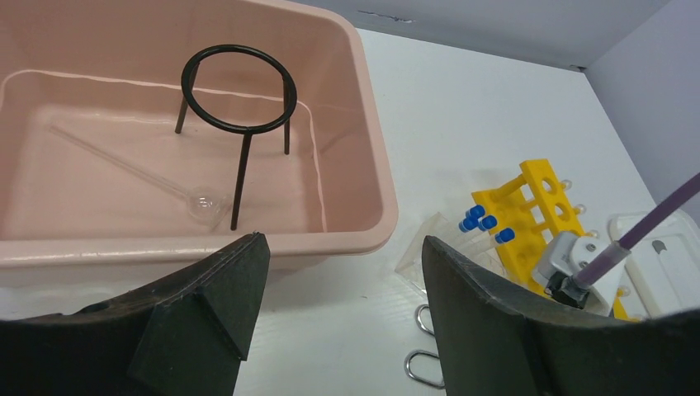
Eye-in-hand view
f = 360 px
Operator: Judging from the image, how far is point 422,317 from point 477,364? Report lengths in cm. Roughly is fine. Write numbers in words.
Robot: Thirty-one centimetres
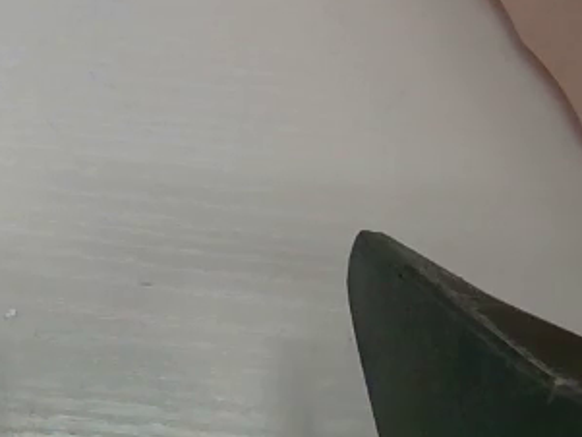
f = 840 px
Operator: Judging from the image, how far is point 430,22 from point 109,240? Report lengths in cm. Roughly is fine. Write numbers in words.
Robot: Eleven centimetres
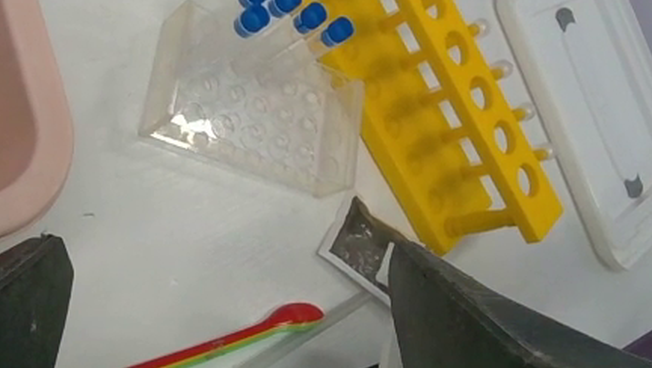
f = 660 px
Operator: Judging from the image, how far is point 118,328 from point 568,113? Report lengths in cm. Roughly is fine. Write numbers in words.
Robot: Forty-seven centimetres
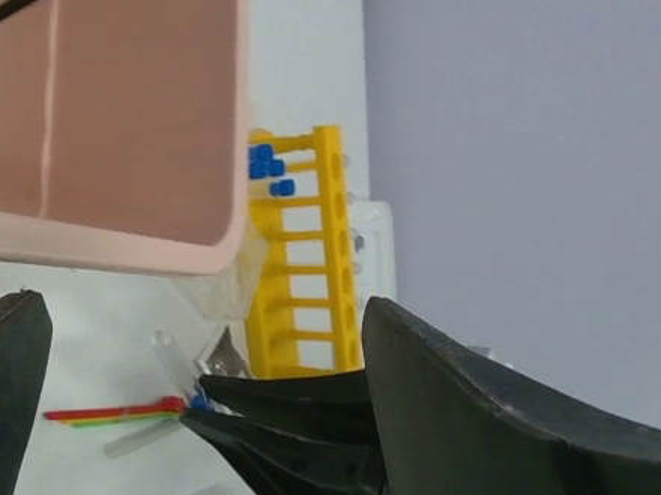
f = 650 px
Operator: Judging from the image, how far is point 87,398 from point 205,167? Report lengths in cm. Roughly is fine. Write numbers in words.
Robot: Nineteen centimetres
